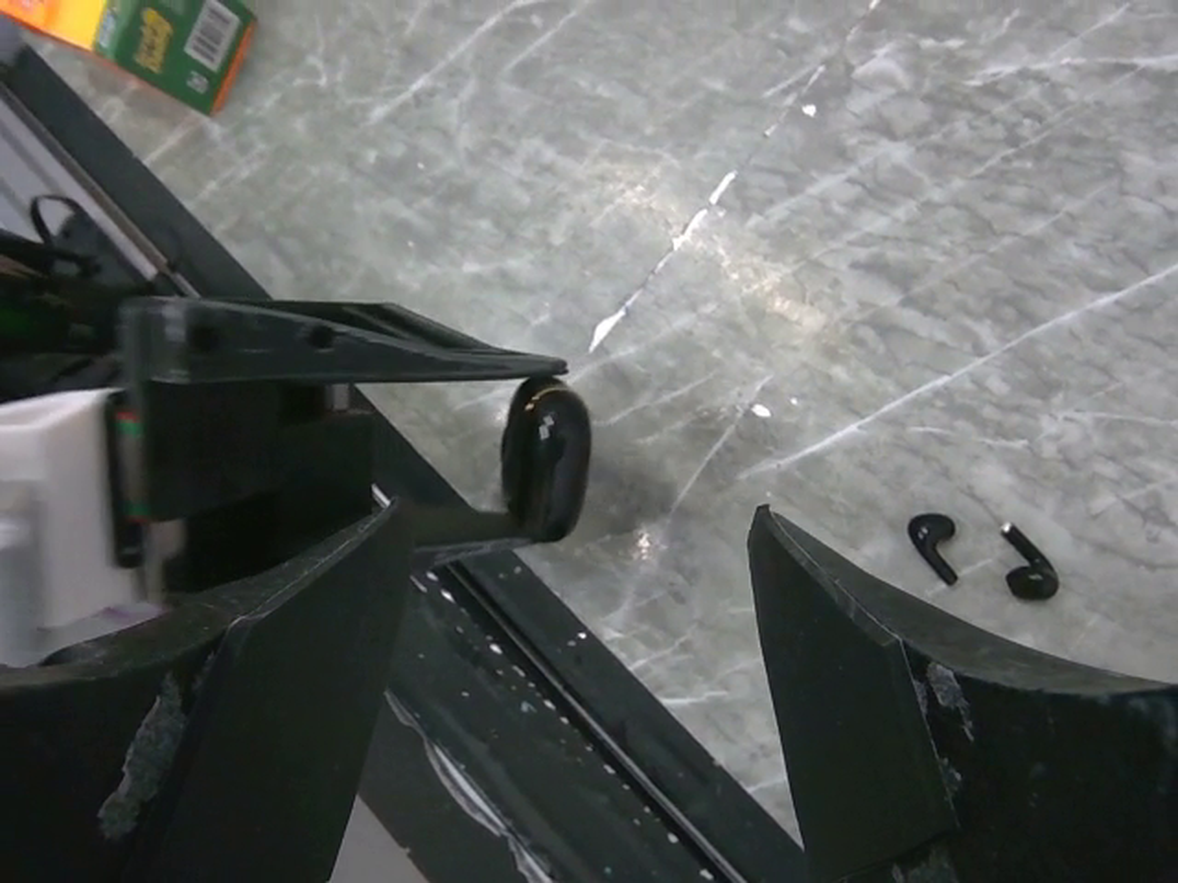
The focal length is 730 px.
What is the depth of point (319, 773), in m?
0.104
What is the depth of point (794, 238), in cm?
33.4
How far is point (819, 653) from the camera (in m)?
0.100
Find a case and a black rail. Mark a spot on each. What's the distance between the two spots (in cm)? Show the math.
Case: at (547, 458), depth: about 23.3 cm
Black rail: at (608, 718), depth: about 34.9 cm
Gap in the image plane: about 13.1 cm
Depth gap = 34.9 - 23.3 = 11.6 cm
Total distance = sqrt(gap in the image plane^2 + depth gap^2) = sqrt(13.1^2 + 11.6^2) = 17.5 cm
